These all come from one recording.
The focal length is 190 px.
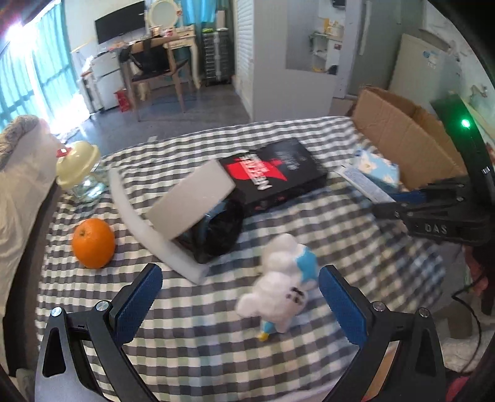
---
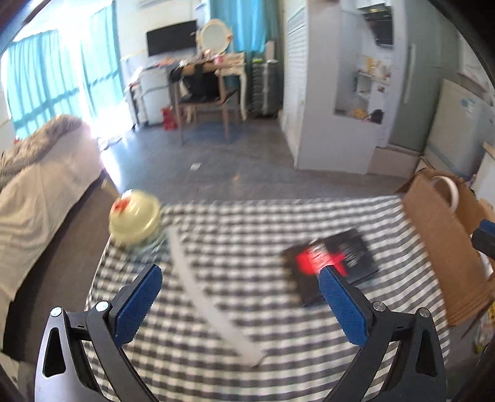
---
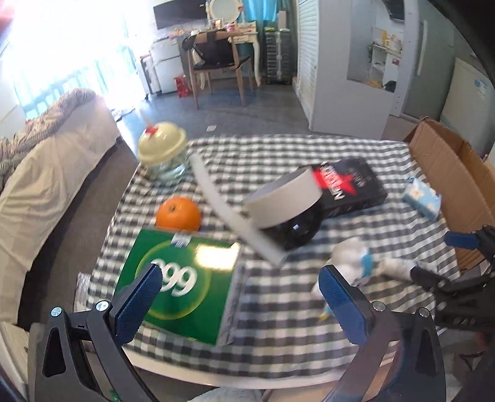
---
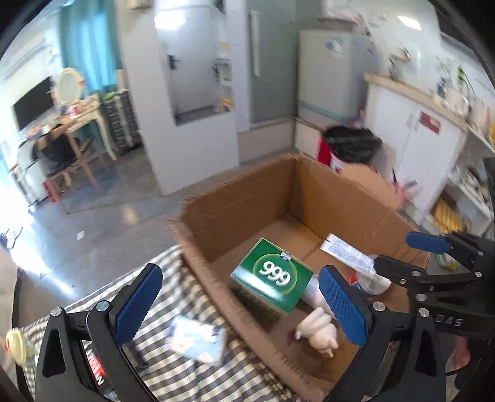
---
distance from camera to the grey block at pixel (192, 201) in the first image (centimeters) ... 13.5
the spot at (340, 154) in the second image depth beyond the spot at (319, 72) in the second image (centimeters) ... 38.6
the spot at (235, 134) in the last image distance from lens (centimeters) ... 126.2
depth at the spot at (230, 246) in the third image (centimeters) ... 13.5
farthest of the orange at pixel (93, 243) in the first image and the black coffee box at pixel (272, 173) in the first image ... black coffee box
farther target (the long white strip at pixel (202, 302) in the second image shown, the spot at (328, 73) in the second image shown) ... spot at (328, 73) in the second image shown
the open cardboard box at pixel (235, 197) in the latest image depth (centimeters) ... 29.7
